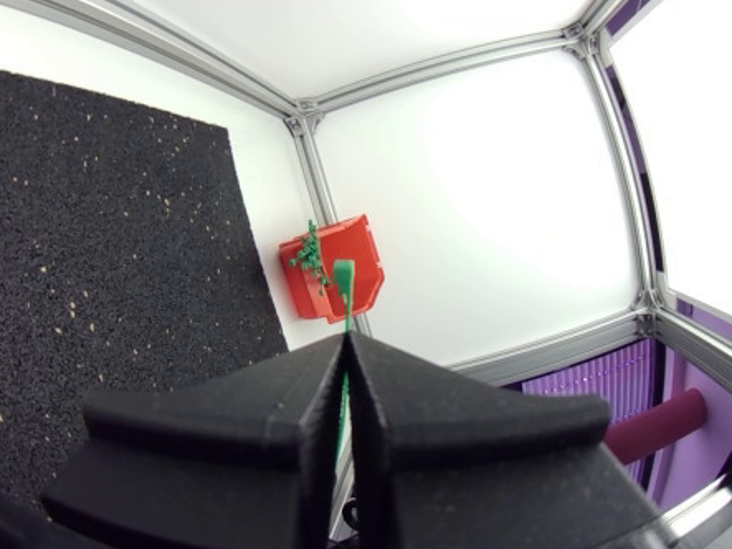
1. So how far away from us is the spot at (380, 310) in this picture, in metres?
0.916 m from the camera.
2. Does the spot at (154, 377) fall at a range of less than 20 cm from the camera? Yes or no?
no
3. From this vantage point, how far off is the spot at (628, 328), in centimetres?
That's 78.3 cm.
